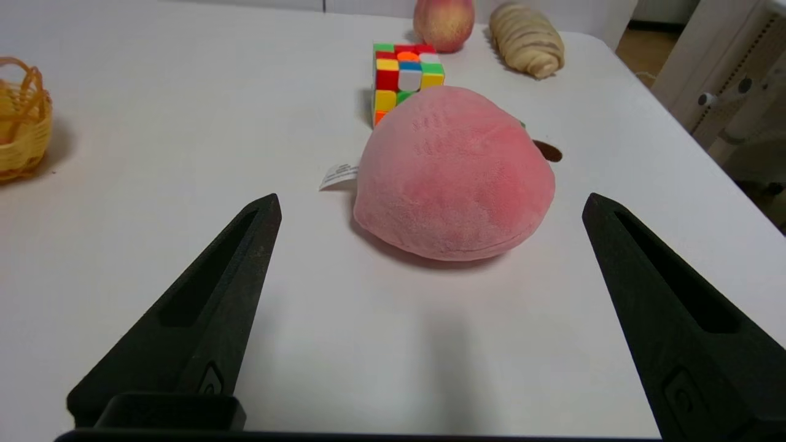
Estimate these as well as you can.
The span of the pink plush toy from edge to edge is 11.4 centimeters.
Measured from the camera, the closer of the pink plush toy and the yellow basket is the pink plush toy.
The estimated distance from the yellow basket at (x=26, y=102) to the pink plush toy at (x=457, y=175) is 32.3 centimeters.
